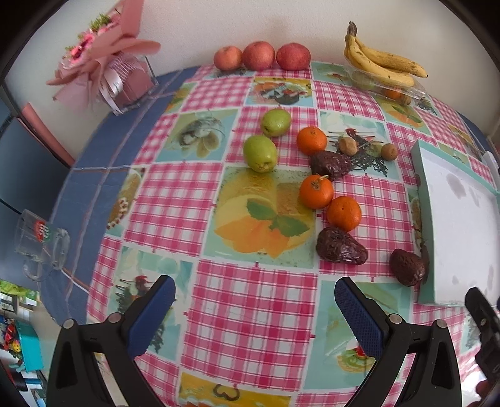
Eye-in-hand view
Q1. What width must the gripper clear to close on the green round fruit at column 259, row 150 (meters)? Roughly is fine.
A1. 0.04 m

Q2. Is the green round fruit at column 259, row 150 nearer to the camera than the orange at column 344, row 211, or the other way round?
A2. The orange

